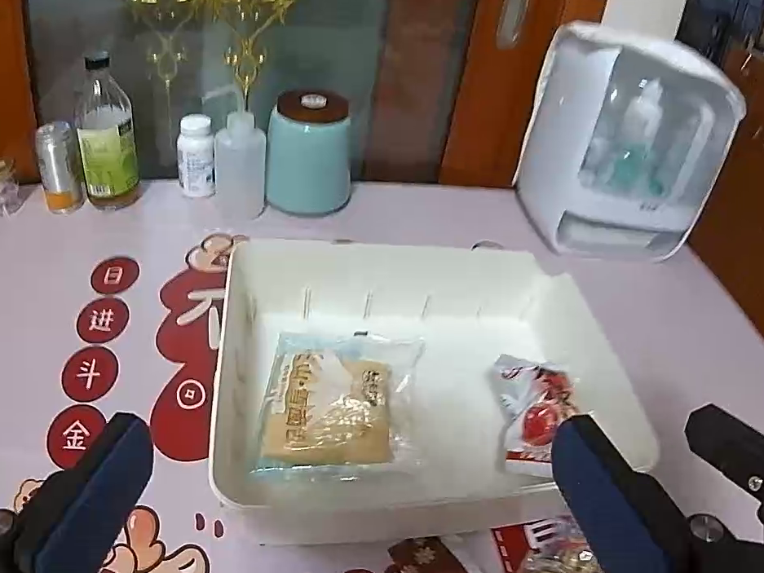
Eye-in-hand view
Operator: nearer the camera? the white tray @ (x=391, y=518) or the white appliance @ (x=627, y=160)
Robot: The white tray is in front.
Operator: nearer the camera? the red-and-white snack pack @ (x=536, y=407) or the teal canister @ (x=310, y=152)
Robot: The red-and-white snack pack is in front.
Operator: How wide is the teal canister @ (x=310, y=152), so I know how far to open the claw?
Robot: Something like 98mm.
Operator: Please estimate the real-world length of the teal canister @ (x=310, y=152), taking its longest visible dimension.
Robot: 155mm, roughly.
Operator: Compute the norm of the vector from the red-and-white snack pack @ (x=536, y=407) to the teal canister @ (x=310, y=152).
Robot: Approximately 371mm.
